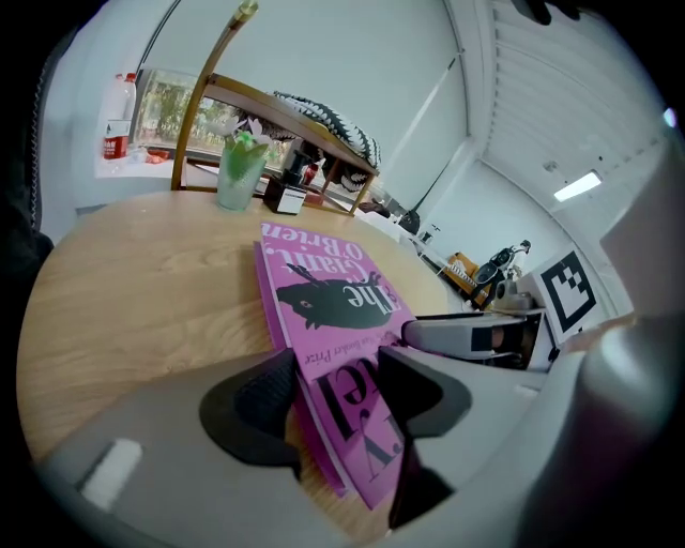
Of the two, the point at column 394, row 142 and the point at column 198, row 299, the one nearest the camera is the point at column 198, row 299.
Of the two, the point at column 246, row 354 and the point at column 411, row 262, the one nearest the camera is the point at column 246, row 354.
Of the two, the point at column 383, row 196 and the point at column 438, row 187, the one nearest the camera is the point at column 383, row 196.
